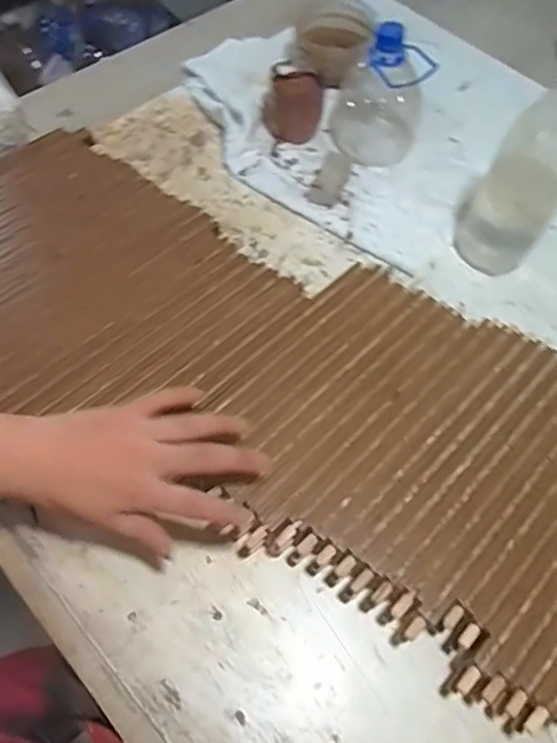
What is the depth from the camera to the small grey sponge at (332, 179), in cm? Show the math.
Edge pixels: (345, 154), (318, 204)
True size parallel to the image plane ≈ 6.3 cm
Apparent size = √((345 − 318)² + (204 − 154)²) = 57 px
Focal length ≈ 570 px
Depth = focal length × true size ÷ apparent size = 570 × 6.3 ÷ 57 = 63.0 cm
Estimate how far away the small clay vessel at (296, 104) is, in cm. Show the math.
Edge pixels: (294, 72), (294, 144)
True size parallel to the image plane ≈ 8.5 cm
Apparent size = 144 − 72 = 72 px
Depth = focal length × true size ÷ apparent size = 570 × 8.5 ÷ 72 = 67.3 cm
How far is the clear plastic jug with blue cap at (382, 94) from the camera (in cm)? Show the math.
Edge pixels: (402, 24), (350, 159)
True size parallel to the image plane ≈ 16.1 cm
Apparent size = √((402 − 350)² + (159 − 24)²) = 145 px
Depth = focal length × true size ÷ apparent size = 570 × 16.1 ÷ 145 = 63.3 cm
